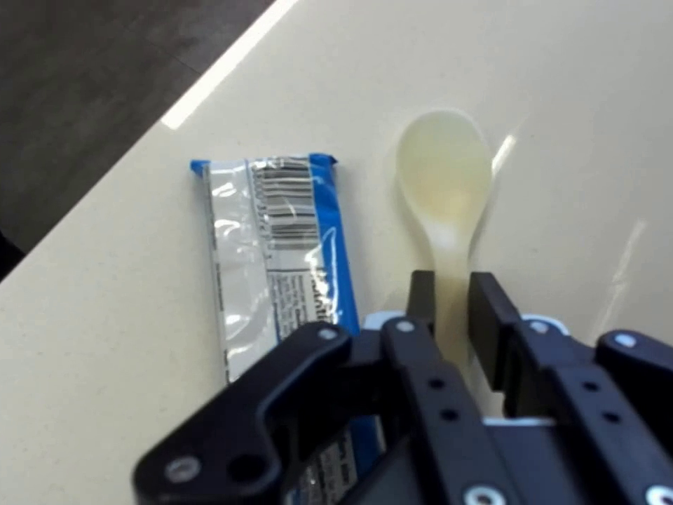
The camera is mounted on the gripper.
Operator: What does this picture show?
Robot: A black robotic gripper is positioned around the handle of a pale spoon on a light tabletop, next to a blue and silvery-white packaged item.
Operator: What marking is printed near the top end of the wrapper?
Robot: A barcode of dark stripes is printed there.
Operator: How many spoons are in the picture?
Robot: There is one spoon.
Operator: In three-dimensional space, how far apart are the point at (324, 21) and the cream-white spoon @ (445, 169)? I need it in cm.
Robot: About 8.1 cm, straight-line.
